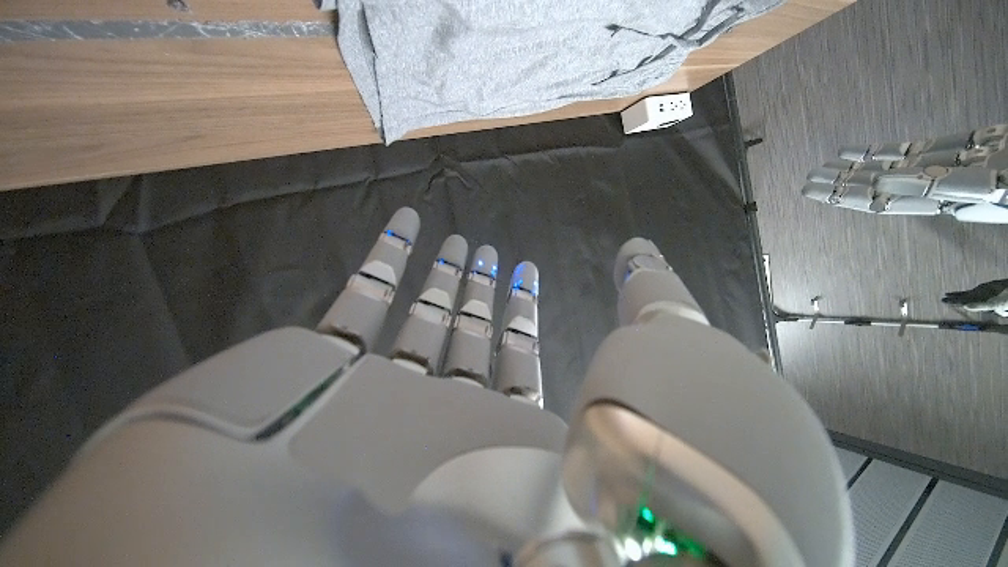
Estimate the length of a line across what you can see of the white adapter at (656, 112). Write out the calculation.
Real span ≈ 15.4 cm
Endpoints: (623, 118), (690, 106)
Span in pixels = √((690 − 623)² + (118 − 106)²) = 68 px
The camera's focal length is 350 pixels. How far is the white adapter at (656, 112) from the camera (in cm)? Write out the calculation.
Distance from the camera = focal length × real span / span in pixels = 350 × 15.4 / 68 = 79.3 cm
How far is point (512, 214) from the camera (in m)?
0.65
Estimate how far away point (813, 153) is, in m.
1.56
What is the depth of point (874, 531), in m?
1.39
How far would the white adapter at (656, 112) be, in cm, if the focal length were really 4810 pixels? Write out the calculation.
Distance from the camera = focal length × real span / span in pixels = 4810 × 15.4 / 68 = 1089.3 cm
